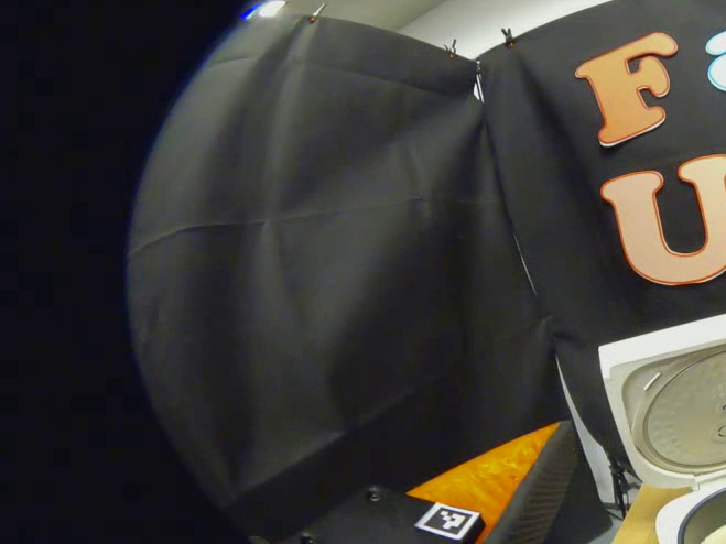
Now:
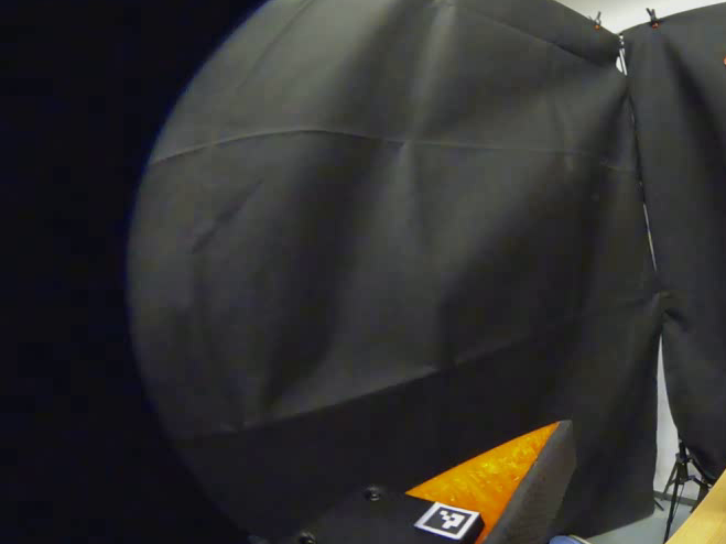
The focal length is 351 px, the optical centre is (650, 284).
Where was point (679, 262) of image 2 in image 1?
[556, 284]
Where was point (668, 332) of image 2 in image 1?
[562, 353]
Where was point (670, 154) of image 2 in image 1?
[529, 177]
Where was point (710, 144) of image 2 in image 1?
[568, 161]
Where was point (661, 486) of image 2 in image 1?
[609, 497]
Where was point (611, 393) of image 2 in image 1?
[522, 423]
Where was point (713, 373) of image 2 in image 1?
hidden
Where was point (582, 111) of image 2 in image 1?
[436, 149]
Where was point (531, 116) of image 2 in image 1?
[384, 165]
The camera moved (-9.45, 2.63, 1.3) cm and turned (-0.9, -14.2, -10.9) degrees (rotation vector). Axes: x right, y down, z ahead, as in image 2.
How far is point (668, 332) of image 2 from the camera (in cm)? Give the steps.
In image 1: (562, 353)
Lens distortion: too large to triangulate
Depth: about 103.3 cm
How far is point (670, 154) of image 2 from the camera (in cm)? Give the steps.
In image 1: (529, 177)
Lens distortion: too large to triangulate
Depth: about 93.2 cm
